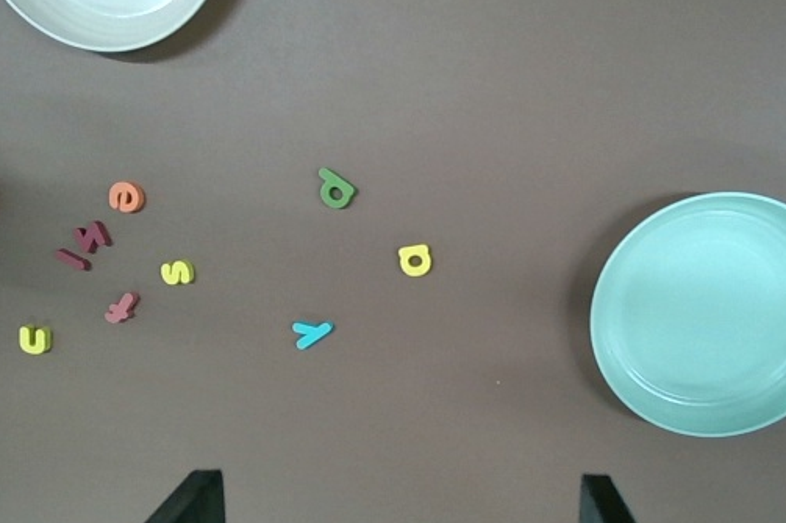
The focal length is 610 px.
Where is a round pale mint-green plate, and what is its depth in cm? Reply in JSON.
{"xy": [719, 316], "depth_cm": 48.6}
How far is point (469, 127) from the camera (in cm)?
47.5
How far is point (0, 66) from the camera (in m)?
0.492
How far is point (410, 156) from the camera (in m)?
0.483
